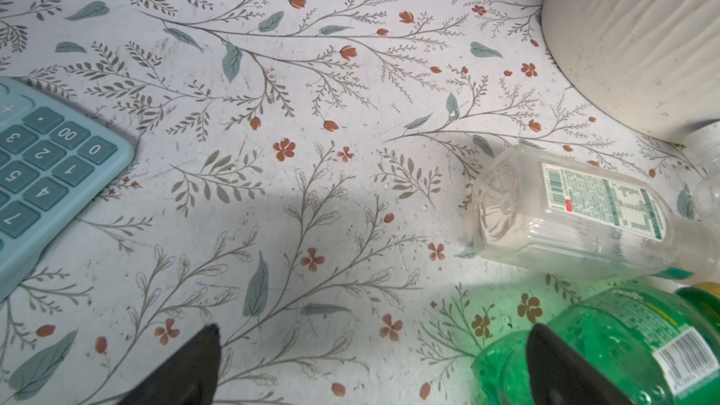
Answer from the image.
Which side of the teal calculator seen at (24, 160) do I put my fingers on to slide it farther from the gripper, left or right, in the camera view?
right
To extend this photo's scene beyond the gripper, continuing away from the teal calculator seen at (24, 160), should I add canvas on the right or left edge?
right
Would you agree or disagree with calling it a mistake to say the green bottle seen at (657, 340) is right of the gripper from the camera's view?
disagree
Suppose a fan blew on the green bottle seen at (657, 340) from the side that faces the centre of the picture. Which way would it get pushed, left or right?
right
